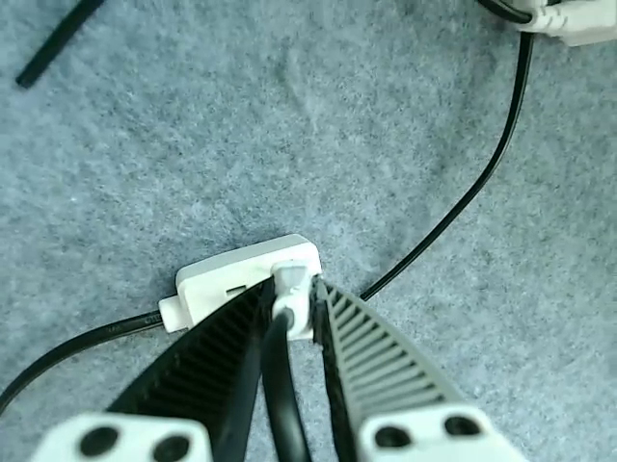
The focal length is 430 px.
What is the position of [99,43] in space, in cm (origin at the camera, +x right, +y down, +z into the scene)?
(-6.1, -5.5, 12.8)

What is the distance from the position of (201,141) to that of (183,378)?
8.3 centimetres

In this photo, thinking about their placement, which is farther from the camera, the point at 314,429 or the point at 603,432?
the point at 603,432

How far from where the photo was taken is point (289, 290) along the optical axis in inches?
4.64

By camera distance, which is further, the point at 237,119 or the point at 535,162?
the point at 535,162

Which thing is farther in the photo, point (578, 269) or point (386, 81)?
point (578, 269)

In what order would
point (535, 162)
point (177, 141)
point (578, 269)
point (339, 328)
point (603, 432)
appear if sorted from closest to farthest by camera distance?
point (339, 328) → point (177, 141) → point (535, 162) → point (578, 269) → point (603, 432)

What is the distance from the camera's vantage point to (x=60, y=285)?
0.14m

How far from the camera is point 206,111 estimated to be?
5.62 inches

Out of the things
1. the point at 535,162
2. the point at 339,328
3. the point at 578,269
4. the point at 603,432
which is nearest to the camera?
the point at 339,328

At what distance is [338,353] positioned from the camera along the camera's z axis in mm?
96

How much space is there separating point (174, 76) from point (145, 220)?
0.157 feet

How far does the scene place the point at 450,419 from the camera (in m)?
0.08

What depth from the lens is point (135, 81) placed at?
0.13 m

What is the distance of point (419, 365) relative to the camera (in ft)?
0.30

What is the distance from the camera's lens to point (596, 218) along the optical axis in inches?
8.61

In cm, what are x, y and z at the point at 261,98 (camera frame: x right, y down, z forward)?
(-1.6, -4.5, 14.7)

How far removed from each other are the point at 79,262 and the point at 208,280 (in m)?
0.04

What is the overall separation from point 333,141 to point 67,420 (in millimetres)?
140

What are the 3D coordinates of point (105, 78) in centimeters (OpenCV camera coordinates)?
(-6.1, -4.6, 13.1)

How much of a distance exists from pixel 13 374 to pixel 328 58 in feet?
0.50

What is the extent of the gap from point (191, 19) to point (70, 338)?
0.11 metres

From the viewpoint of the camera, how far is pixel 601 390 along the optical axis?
26.6cm
